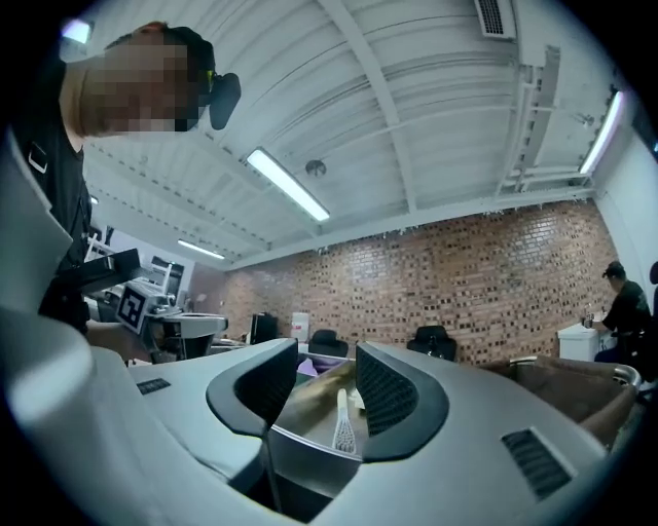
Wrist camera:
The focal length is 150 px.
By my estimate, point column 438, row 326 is 146 cm from the camera.
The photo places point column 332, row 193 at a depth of 229 cm.
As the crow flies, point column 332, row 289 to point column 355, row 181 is 172 cm.
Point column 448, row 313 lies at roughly 153 cm from the camera.
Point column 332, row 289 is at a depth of 256 cm.
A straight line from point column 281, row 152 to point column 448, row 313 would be 287 cm long.
